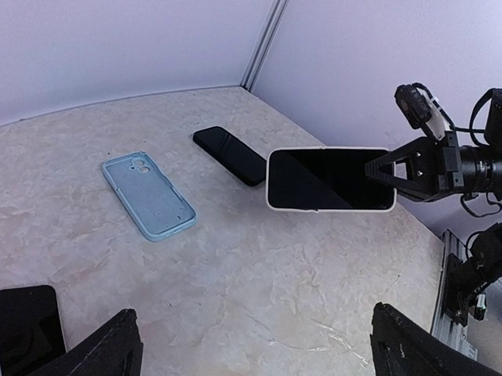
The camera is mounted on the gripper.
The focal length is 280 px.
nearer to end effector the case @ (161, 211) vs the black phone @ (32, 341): The black phone
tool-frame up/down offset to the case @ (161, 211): Down: 0.088 m
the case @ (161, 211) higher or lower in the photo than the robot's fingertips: Higher
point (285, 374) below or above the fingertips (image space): Below
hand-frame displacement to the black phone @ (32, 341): Left: 0.191 m; down: 0.103 m; forward: 0.025 m
